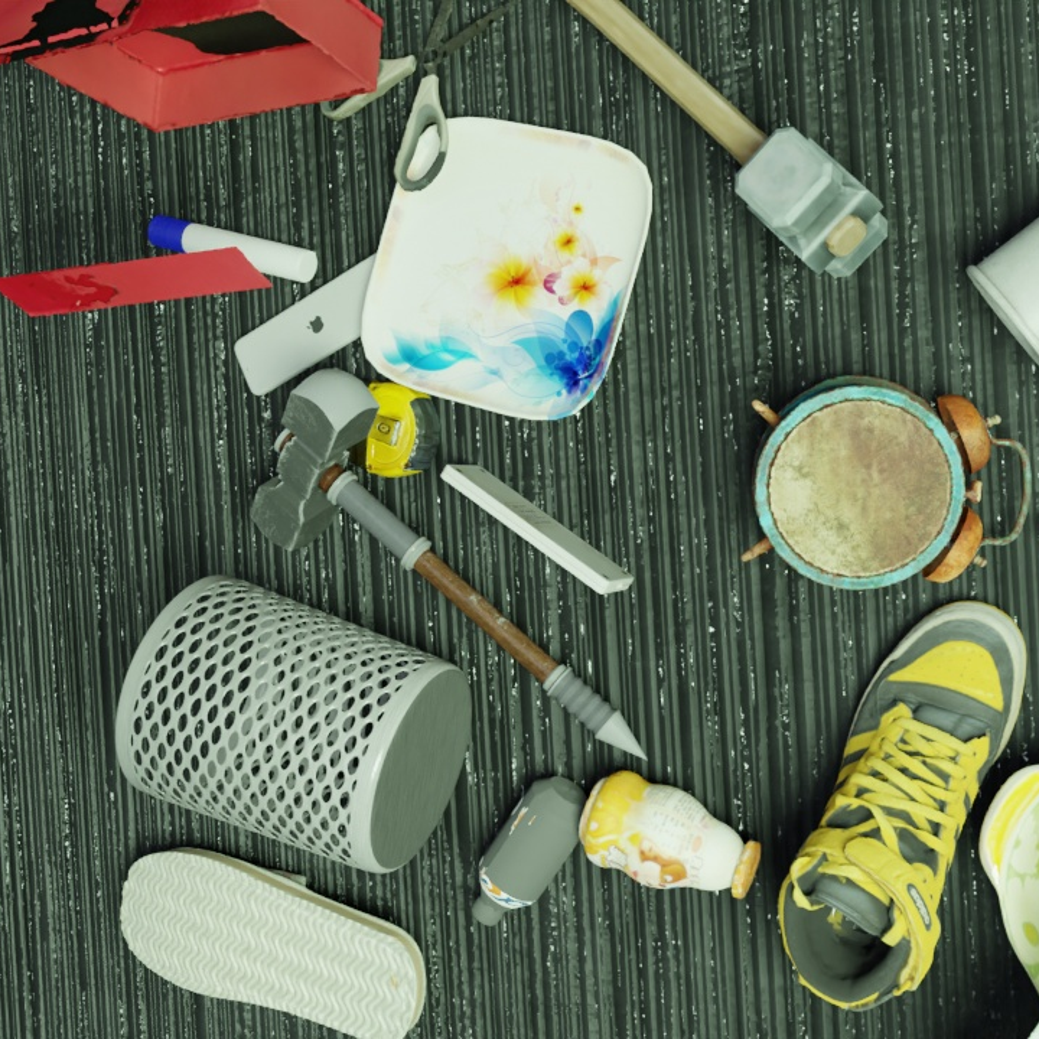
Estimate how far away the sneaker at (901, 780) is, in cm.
74.0
